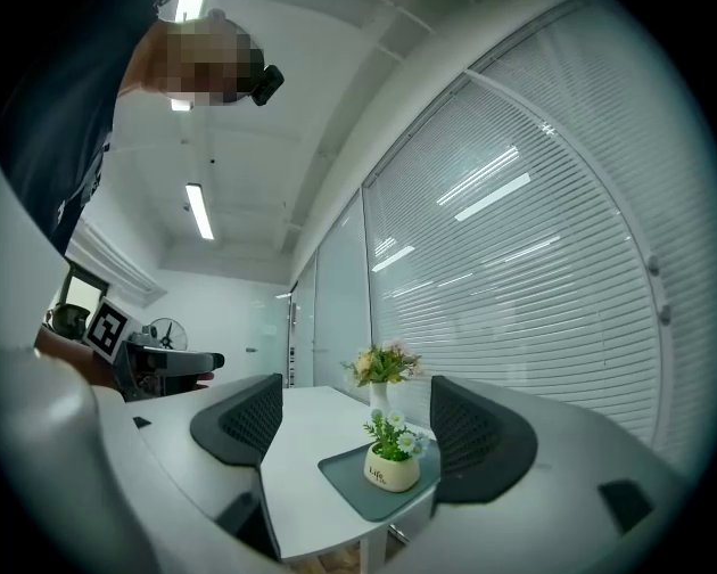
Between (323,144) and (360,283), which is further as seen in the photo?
(323,144)

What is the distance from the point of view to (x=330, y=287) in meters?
1.42

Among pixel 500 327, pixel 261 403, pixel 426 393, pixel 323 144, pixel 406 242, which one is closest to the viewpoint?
pixel 261 403

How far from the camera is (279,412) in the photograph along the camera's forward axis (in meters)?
0.07

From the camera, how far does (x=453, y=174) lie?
0.55 m

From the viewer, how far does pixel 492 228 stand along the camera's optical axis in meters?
0.42

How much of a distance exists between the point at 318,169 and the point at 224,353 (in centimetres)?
287.1

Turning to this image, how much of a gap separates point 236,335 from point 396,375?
2764 mm

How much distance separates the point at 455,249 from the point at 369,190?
2.703 ft

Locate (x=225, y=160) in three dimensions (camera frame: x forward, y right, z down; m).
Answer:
(1.347, -1.441, -1.382)

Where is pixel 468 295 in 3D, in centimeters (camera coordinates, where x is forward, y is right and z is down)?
(46.9, 33.3, 2.6)

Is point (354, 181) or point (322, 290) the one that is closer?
point (354, 181)

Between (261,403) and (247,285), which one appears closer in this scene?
(261,403)

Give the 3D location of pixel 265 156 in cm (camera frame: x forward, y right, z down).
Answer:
(145.1, -98.8, -138.9)

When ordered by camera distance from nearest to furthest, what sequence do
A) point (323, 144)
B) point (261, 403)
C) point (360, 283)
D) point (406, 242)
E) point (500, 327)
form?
point (261, 403)
point (500, 327)
point (406, 242)
point (360, 283)
point (323, 144)

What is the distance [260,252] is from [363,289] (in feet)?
8.52

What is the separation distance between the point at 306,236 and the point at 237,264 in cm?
138.3

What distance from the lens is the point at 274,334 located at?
264.0 centimetres

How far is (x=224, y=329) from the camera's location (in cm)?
223.2

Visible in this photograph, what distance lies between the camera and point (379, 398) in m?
0.48

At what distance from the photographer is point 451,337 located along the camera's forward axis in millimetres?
498

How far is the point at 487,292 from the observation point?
0.42 m

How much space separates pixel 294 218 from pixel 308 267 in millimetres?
863
